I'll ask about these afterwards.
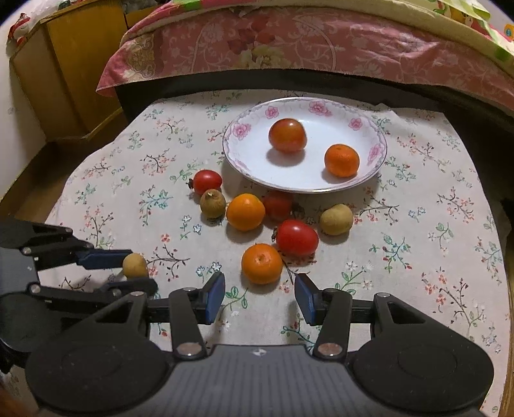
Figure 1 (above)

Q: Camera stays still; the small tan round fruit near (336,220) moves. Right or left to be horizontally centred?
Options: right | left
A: left
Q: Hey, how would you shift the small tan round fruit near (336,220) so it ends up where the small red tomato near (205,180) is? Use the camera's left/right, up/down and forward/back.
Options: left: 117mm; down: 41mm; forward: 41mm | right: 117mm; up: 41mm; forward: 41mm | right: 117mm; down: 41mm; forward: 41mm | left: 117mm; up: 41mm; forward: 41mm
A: left: 117mm; up: 41mm; forward: 41mm
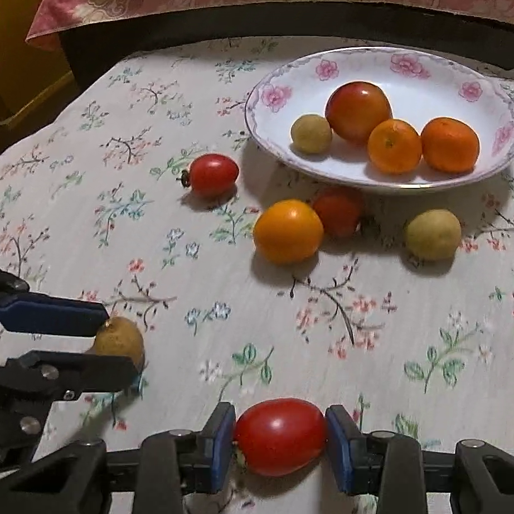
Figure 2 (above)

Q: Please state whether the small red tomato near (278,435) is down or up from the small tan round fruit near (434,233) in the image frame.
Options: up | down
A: down
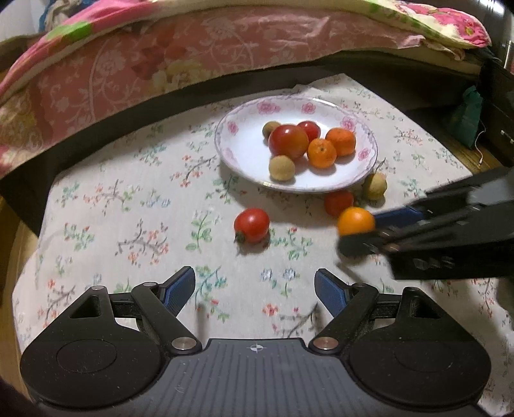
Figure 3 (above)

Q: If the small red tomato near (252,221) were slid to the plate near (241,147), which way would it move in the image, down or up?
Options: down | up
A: up
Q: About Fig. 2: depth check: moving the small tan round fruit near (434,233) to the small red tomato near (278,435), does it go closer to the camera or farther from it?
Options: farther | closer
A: closer
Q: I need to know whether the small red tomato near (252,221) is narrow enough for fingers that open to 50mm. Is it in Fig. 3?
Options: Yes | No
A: Yes
